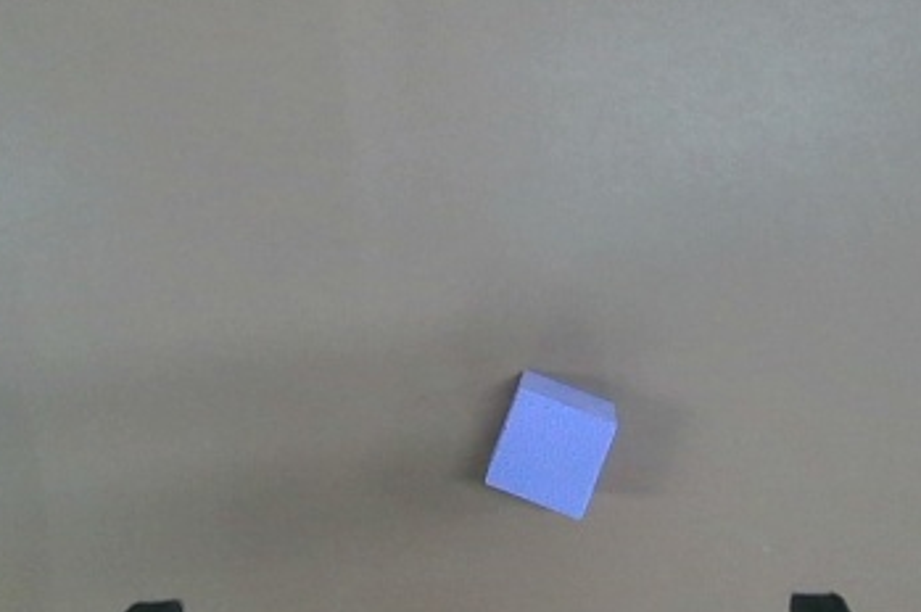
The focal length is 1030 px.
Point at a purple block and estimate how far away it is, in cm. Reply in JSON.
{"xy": [560, 431], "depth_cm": 58.5}
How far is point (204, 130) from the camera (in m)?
0.634
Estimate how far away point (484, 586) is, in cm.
64.9
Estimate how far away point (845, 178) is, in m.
0.631
